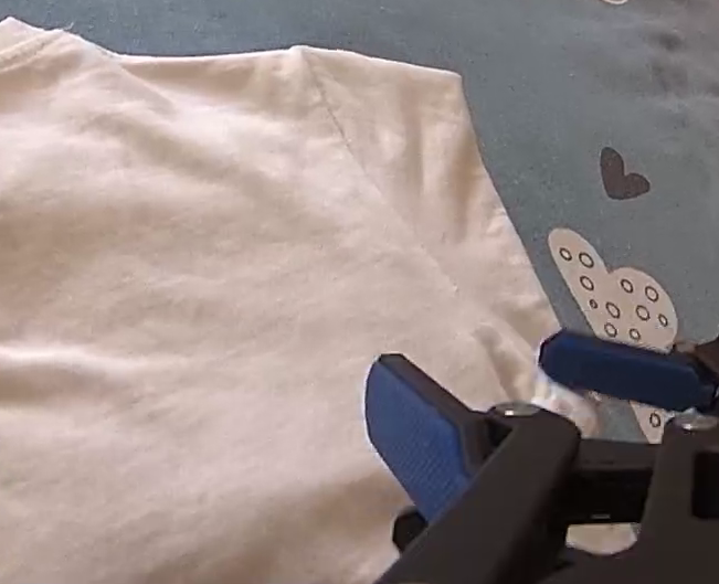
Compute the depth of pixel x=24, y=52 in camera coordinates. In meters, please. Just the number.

0.247

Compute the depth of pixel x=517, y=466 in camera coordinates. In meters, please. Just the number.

0.094

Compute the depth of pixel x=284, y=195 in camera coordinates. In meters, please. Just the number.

0.272

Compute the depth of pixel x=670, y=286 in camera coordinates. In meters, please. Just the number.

0.416

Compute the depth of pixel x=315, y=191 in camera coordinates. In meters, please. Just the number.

0.280

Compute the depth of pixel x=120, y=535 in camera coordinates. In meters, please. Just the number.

0.188

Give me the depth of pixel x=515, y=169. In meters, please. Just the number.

0.398

